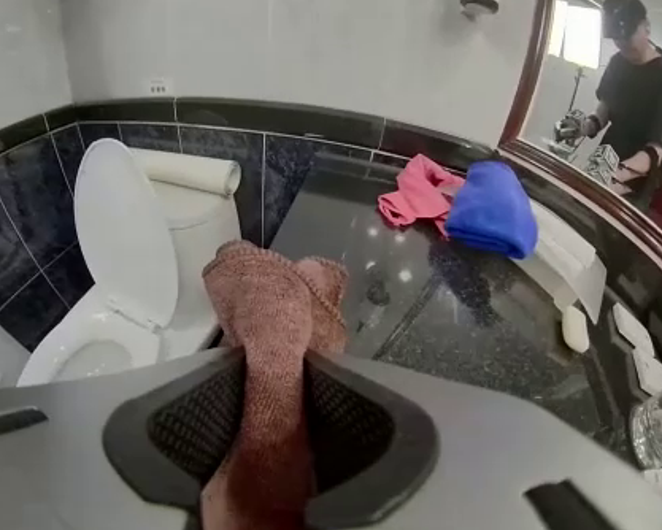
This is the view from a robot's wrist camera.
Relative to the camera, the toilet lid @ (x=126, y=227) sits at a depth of 0.384 m.
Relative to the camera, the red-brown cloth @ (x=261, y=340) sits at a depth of 0.096 m.
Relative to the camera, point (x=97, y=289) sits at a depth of 0.516 m.
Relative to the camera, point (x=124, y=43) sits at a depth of 0.282 m.
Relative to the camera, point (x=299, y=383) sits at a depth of 0.093 m.
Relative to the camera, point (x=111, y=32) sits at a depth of 0.255 m.
